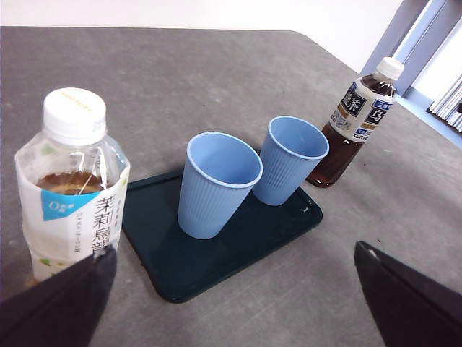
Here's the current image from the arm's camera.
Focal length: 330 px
Tell me the width of the cup @ (289, 163) in the real world. Measure in cm. Reply in plain English.
=> The span of the cup @ (289, 163) from edge to edge is 7.0 cm.
Roughly how long would you say the cup @ (289, 163) is (cm)? Reply in plain English.
=> In real life, the cup @ (289, 163) is about 12.2 cm long.
which one closer to camera, the tray @ (185, 265) or the dark bottle @ (369, 97)? Reply in plain English.
=> Between the tray @ (185, 265) and the dark bottle @ (369, 97), the one closer to the camera is the tray.
